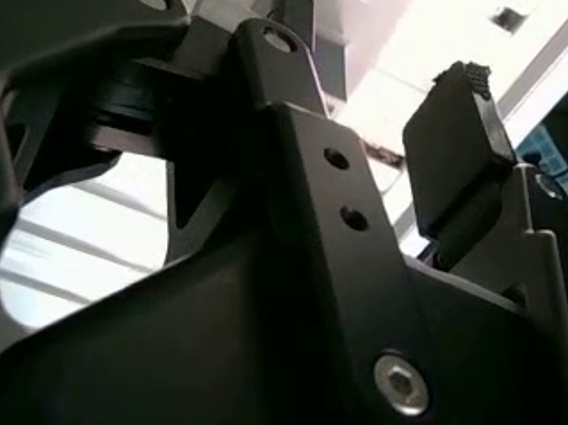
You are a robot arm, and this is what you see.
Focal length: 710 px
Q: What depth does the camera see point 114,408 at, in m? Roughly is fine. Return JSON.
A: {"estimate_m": 0.06}
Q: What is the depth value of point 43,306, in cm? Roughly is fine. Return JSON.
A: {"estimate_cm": 39}
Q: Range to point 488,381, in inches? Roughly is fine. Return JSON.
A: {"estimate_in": 3}
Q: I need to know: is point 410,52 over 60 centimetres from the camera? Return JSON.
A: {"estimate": false}
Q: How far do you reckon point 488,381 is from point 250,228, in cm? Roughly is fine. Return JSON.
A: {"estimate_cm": 4}
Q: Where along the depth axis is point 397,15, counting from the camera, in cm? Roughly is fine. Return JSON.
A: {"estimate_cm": 26}
